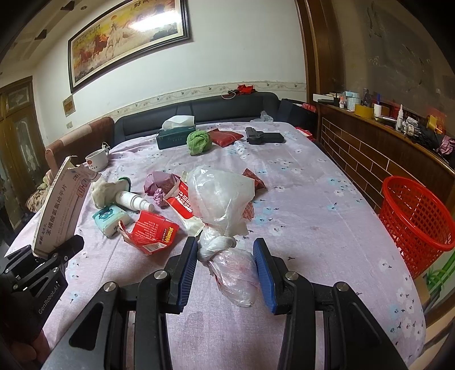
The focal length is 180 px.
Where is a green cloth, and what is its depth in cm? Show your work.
Position in the image: (198, 140)
Edge pixels: (187, 145), (210, 137)
Span in the image = √((210 - 187)² + (145 - 137)²) = 24 px
True span ≈ 6.7 cm
Distance from the camera = focal length · true span / span in the image = 180 · 6.7 / 24 = 50.2 cm
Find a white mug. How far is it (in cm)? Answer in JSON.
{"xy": [97, 161], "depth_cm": 48.3}
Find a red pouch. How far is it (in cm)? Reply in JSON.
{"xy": [221, 138], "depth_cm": 53.9}
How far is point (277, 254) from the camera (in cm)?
19.2
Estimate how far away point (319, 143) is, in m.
1.080
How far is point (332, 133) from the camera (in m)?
0.891
